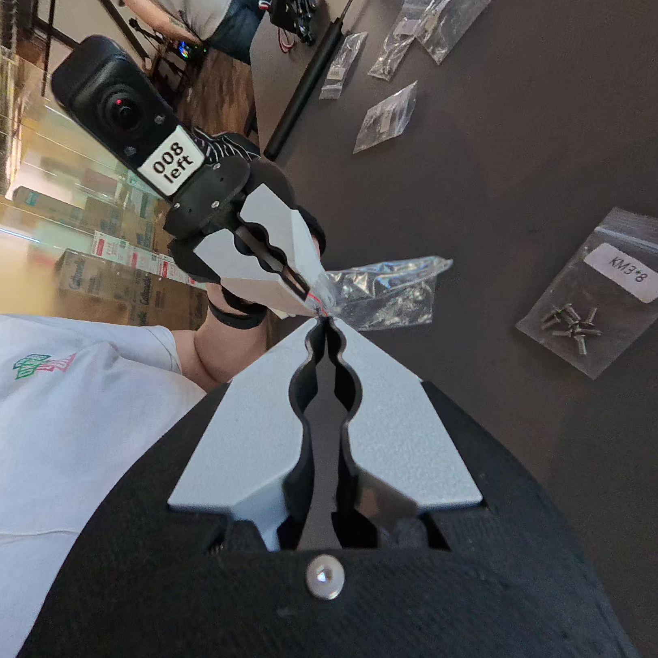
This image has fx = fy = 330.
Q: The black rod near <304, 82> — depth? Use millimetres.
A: 398 millimetres
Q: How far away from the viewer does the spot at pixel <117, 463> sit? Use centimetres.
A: 23.0 centimetres
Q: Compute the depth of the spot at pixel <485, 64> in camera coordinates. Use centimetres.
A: 21.8 centimetres
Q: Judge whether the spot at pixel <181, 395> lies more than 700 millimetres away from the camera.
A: No
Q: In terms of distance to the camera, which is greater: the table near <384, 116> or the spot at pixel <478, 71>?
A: The table near <384, 116>
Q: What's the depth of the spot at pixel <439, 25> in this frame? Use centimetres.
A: 26.1 centimetres
